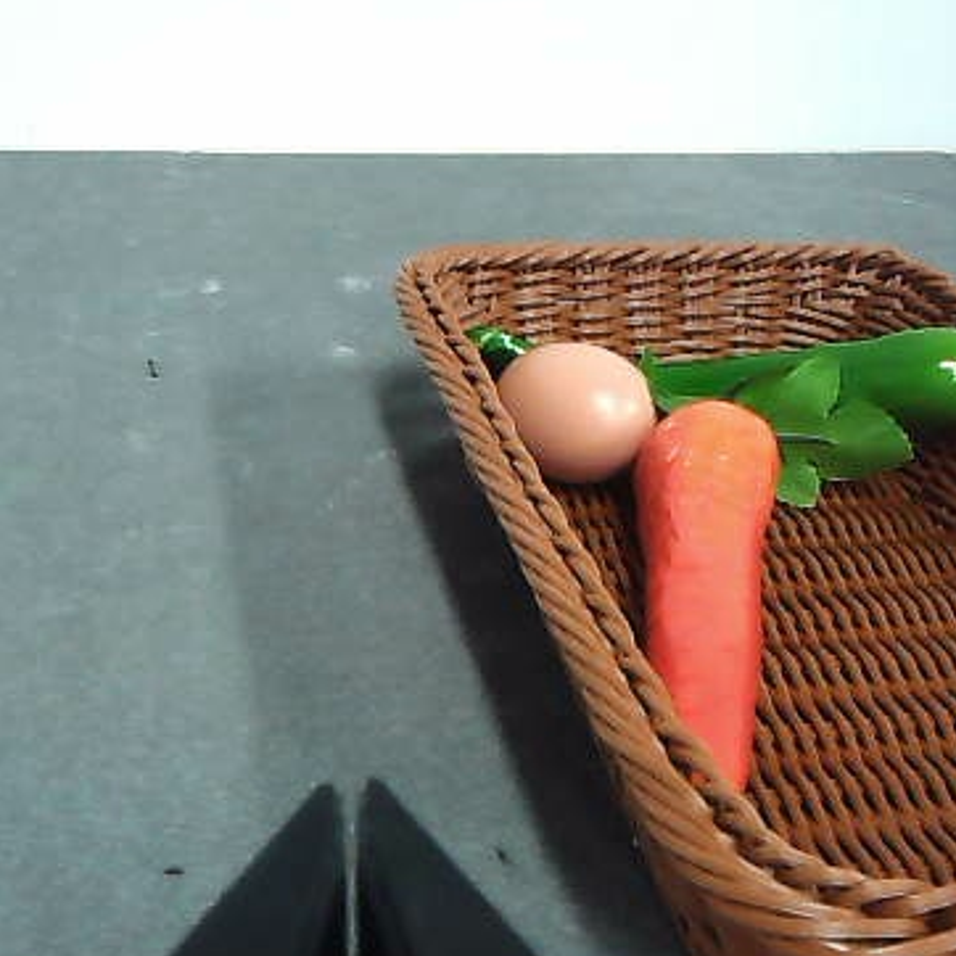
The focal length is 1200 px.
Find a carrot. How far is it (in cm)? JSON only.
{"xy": [706, 471], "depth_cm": 32.2}
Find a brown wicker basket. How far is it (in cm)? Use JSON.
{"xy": [952, 835], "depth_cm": 26.6}
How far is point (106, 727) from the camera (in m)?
0.297
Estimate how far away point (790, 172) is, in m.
0.728
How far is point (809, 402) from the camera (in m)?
0.366
